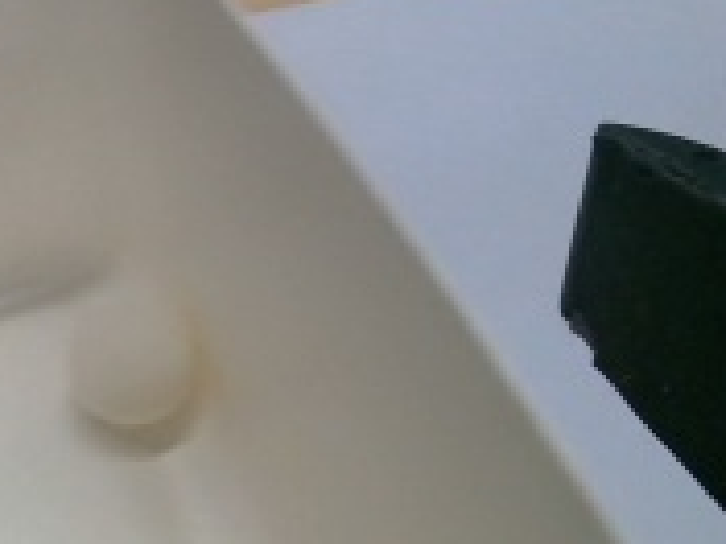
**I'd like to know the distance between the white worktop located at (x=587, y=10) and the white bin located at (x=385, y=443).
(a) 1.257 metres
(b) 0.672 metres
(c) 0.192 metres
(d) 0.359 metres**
d

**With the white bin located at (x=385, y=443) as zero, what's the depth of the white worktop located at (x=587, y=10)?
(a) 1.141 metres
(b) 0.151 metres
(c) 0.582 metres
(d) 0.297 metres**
d

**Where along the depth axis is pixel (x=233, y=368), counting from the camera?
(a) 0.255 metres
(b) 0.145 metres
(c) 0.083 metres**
a

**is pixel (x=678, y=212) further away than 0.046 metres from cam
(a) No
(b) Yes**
b

